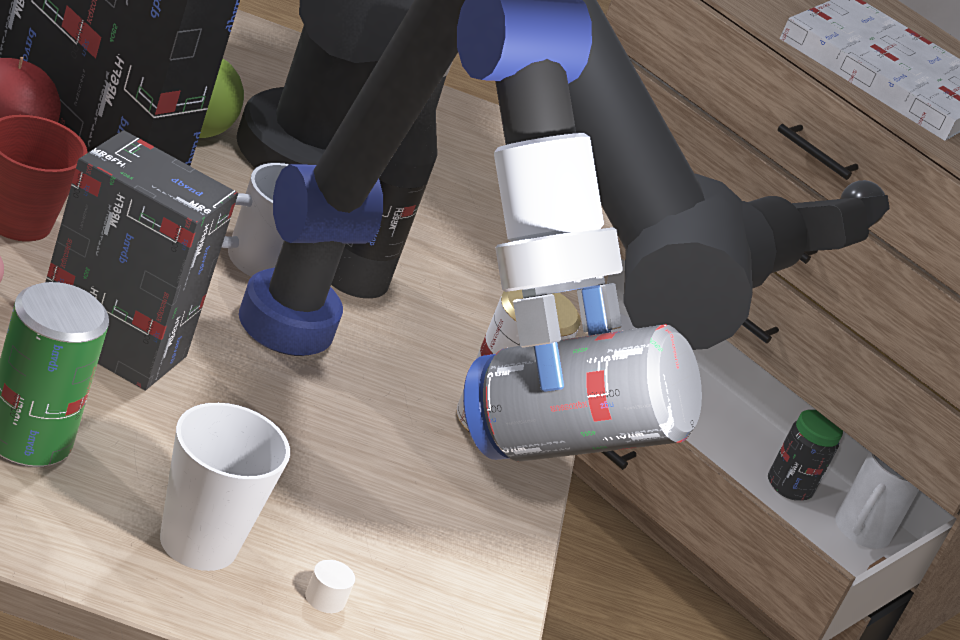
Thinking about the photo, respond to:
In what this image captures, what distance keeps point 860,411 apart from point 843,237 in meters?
0.876

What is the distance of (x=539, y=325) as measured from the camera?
4.792 feet

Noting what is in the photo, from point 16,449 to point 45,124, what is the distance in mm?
352

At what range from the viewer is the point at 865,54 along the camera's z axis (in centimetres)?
275.6

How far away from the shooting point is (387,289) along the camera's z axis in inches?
77.65

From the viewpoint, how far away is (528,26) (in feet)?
4.839

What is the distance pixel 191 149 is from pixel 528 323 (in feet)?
1.929

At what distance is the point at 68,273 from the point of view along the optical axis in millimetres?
1737

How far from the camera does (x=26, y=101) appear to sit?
1.908 metres

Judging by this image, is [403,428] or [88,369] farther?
[403,428]

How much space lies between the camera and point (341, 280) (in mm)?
1947

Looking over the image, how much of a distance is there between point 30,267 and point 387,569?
1.313 ft

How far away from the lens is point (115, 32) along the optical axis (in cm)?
191.8

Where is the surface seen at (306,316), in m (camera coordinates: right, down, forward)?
(-0.139, -0.003, 1.842)

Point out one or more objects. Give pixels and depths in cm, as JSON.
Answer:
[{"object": "cup", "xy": [35, 174], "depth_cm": 181.2}]

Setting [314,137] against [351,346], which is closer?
[351,346]

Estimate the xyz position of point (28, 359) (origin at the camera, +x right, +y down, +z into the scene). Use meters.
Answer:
(-0.311, 0.027, 1.587)

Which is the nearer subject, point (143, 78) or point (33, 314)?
point (33, 314)
